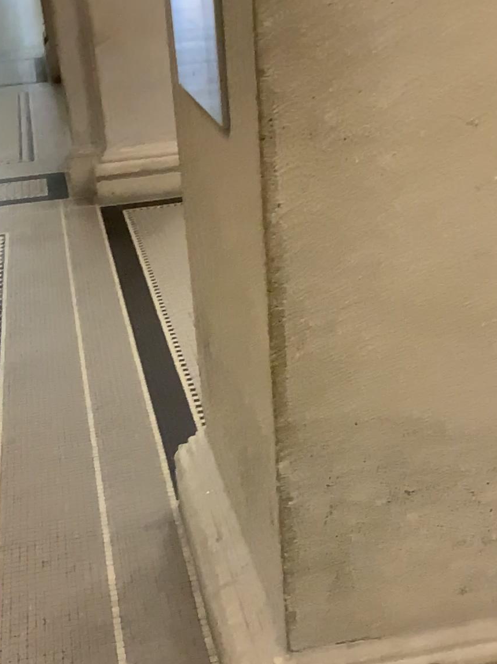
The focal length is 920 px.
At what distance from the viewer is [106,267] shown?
4.31 m

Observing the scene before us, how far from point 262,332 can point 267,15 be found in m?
0.44

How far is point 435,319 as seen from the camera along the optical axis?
143 centimetres

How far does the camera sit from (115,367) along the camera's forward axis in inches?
132

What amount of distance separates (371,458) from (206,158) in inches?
22.9

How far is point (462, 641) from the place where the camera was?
168 centimetres

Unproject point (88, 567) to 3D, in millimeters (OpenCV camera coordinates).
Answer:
(-412, 607, 2346)

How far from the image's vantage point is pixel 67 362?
11.2 feet

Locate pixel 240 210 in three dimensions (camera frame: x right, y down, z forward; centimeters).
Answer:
(-1, -19, 149)

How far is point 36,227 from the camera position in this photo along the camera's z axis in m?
4.89

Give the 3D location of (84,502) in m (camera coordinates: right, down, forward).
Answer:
(-0.47, 0.49, 2.61)

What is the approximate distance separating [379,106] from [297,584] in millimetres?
830

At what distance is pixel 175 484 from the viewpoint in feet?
8.57

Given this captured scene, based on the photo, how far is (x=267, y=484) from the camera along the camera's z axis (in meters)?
1.51

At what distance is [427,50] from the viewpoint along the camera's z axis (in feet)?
4.10

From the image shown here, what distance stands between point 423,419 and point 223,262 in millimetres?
466
